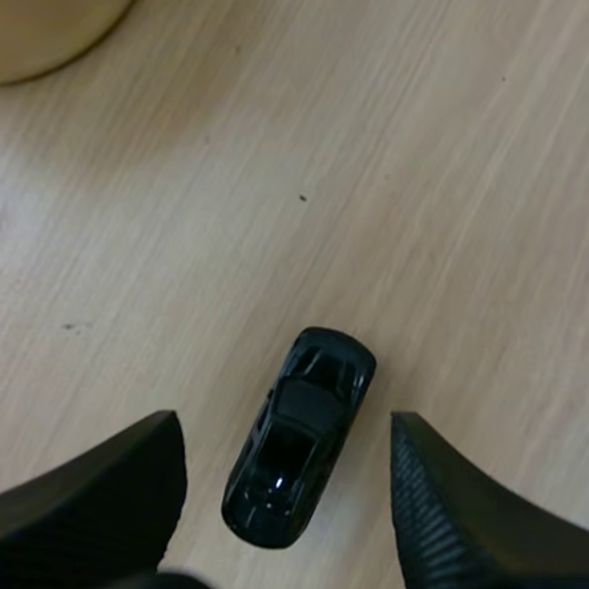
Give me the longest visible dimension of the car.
It's 6.6 cm long.
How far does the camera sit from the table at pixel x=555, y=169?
The table sits about 17.1 cm away.
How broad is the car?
roughly 2.6 cm
